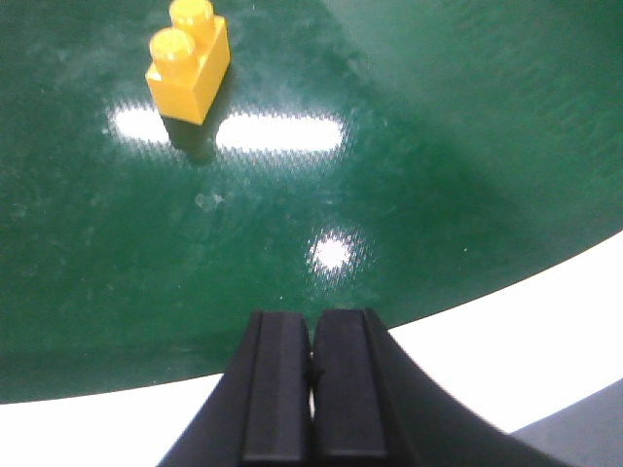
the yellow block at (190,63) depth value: 29 cm
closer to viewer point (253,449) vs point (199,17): Point (253,449)
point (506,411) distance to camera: 24 cm
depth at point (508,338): 26 cm
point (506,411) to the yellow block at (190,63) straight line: 26 cm
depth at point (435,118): 34 cm
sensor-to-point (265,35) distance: 36 cm
